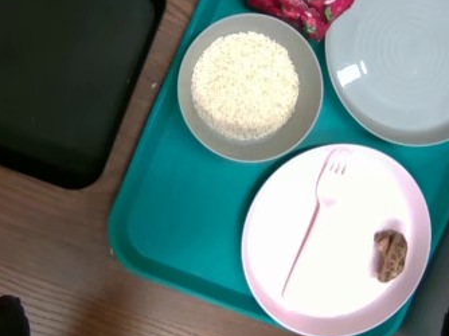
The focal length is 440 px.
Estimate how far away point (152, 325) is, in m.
0.412
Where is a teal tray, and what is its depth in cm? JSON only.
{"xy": [187, 190], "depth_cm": 40.2}
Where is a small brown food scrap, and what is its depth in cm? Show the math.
Location: (390, 243)
Opposite edges: (391, 230), (391, 280)
Size in pixels = 280 - 230 = 50 px
Physical size: about 4.8 cm
Depth = focal length * physical size / size in pixels = 440 * 4.8 / 50 = 42.2 cm
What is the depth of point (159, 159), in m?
0.396
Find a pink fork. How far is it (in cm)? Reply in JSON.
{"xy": [328, 187], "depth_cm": 41.7}
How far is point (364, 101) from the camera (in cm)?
41.6
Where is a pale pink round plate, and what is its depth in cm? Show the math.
Location: (336, 301)
Opposite edges: (242, 241), (429, 241)
Size in pixels = 429 - 242 = 187 px
Physical size: about 18.4 cm
Depth = focal length * physical size / size in pixels = 440 * 18.4 / 187 = 43.3 cm
